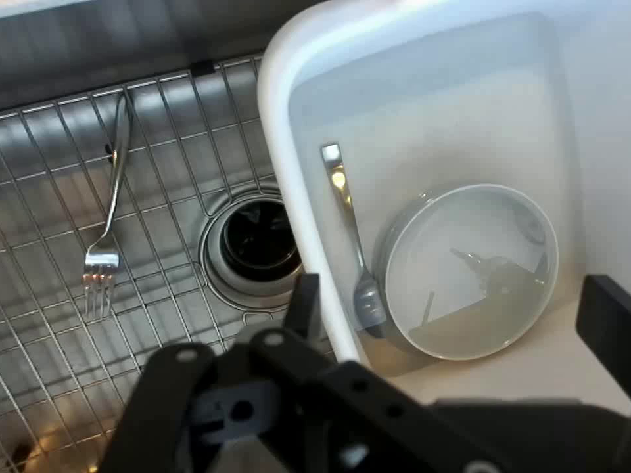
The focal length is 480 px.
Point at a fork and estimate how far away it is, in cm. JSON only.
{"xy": [101, 265], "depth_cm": 43.0}
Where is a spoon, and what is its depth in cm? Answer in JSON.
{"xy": [370, 311], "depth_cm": 46.7}
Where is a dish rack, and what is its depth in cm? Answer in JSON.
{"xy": [37, 368], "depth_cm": 45.4}
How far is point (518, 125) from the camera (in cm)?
47.3
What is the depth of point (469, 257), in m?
0.479
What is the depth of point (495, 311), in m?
0.493
